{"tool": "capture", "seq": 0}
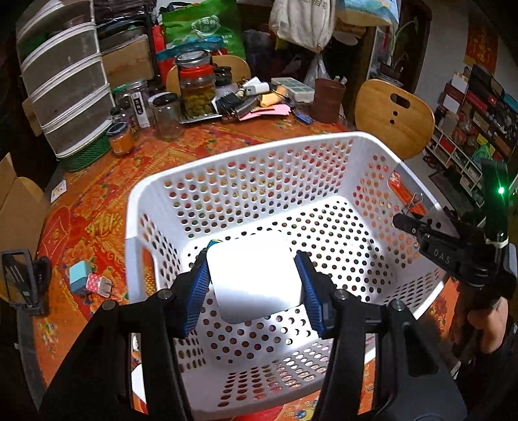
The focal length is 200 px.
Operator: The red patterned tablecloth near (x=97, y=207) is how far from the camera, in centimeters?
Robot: I'd estimate 31.6 centimetres.
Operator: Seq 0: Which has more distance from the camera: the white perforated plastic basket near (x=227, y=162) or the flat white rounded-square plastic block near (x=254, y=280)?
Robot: The white perforated plastic basket is farther.
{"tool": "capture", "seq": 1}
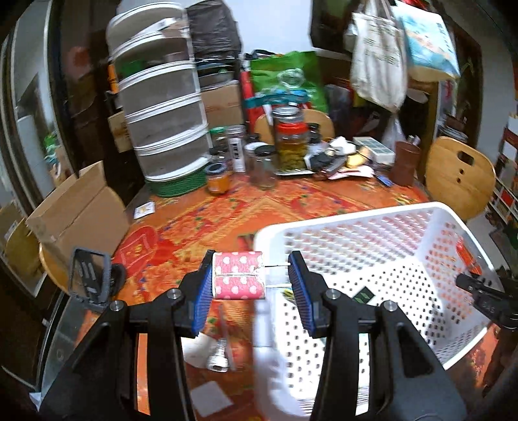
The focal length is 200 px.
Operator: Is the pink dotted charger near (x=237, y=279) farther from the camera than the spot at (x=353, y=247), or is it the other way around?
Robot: The spot at (x=353, y=247).
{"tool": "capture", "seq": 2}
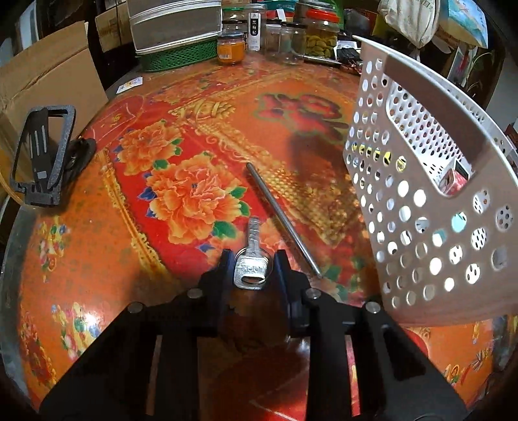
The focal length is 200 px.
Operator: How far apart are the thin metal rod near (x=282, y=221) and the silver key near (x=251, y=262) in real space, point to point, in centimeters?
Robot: Roughly 4.3 centimetres in a straight line.
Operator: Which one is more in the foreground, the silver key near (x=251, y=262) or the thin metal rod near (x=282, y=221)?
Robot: The silver key is in front.
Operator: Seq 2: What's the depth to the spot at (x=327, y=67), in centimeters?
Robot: Looks like 38.3 centimetres.
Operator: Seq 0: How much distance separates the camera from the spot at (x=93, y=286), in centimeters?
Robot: Depth: 19.1 centimetres.
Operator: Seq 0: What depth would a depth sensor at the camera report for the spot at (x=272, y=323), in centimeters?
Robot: The depth is 19.6 centimetres.
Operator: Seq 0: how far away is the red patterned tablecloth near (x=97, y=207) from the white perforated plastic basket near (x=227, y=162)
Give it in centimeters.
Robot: approx 31.7 centimetres
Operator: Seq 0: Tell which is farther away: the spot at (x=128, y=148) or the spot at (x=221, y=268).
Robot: The spot at (x=128, y=148).
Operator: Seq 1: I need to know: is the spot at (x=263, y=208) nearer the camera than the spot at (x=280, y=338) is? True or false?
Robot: false
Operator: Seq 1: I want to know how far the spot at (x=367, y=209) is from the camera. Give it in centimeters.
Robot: Depth: 41.8 centimetres.
